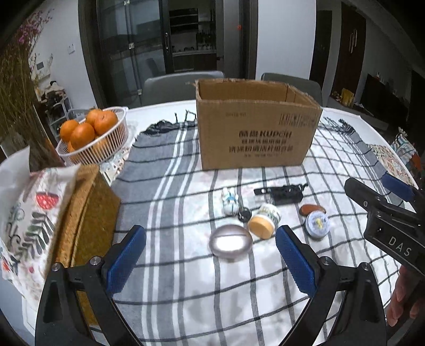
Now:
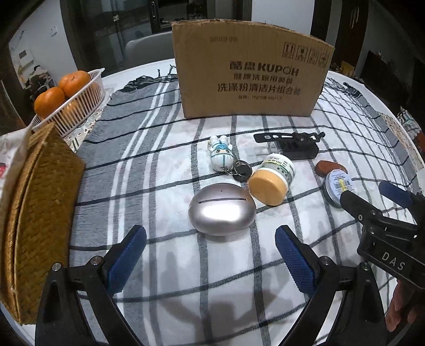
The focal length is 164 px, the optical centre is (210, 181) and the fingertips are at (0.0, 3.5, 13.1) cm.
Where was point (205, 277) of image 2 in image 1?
[218, 285]
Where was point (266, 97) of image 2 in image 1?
[265, 155]
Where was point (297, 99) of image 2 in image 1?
[290, 153]
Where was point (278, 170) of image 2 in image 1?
[268, 216]
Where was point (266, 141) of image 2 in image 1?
[262, 194]
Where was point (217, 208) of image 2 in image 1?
[227, 239]
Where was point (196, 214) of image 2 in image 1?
[213, 244]
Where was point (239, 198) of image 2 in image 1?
[242, 234]
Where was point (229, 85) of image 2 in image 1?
[237, 147]
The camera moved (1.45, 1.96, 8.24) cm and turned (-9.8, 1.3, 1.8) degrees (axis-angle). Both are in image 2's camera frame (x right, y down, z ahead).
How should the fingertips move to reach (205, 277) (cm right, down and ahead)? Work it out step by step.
In image 1: (218, 285)
Lens distortion: too large to triangulate
Estimated depth ≈ 13.2 cm
Right of the camera ≈ -0.4 cm
Down from the camera ≈ 8.9 cm
From the fingertips = (right, down, depth) - fingertips = (-0.4, 8.9, 13.2) - (0.0, 3.5, 13.1) = (-0.4, 5.4, 0.1) cm
If I closed now, would that point be between the fingertips? no
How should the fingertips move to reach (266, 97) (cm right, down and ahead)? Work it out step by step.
In image 1: (265, 155)
Lens distortion: too large to triangulate
Estimated depth ≈ 21.3 cm
Right of the camera ≈ 8.3 cm
Down from the camera ≈ -12.5 cm
From the fingertips = (right, down, depth) - fingertips = (8.3, -12.5, 21.3) - (0.0, 3.5, 13.1) = (8.3, -16.0, 8.2) cm
If I closed now, would that point be between the fingertips? no
